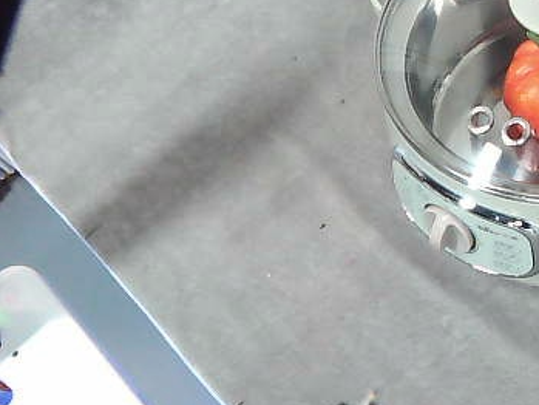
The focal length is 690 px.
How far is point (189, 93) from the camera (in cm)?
65.8
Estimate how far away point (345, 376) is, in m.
0.512
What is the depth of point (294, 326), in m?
0.537
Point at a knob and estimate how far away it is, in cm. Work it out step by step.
Location: (448, 234)
Endpoints: (426, 219), (471, 249)
Span in pixels = √((471 - 426)² + (249 - 219)²) = 54 px
Physical span ≈ 3.4 cm
Distance = focal length × physical span / span in pixels = 690 × 3.4 / 54 = 43.4 cm
